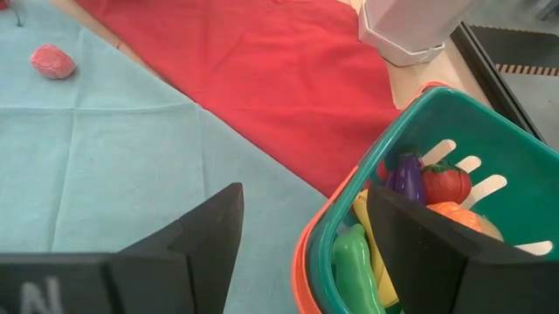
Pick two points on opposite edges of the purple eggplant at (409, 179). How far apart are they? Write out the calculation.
Physical size ~ 2.5 cm
Endpoints: (394, 181), (421, 178)
Size in pixels = sqrt((421 - 394)**2 + (181 - 178)**2) = 27 px
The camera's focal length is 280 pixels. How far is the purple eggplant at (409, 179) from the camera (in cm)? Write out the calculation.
Distance = focal length * physical size / size in pixels = 280 * 2.5 / 27 = 25.9 cm
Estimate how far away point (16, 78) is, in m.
0.27
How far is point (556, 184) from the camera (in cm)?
23.0
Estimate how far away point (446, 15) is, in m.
0.33
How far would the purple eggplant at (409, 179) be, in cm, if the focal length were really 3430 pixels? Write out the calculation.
Distance = focal length * physical size / size in pixels = 3430 * 2.5 / 27 = 317.6 cm
